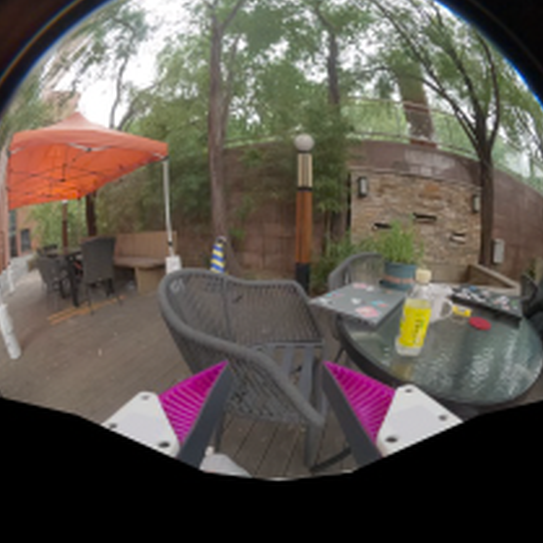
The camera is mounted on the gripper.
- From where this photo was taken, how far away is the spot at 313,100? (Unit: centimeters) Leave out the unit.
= 272.1
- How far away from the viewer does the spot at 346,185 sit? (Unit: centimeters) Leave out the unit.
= 320.0
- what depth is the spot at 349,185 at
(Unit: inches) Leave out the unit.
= 129.0
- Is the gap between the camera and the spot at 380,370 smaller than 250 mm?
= no
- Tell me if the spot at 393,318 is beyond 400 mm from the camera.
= yes
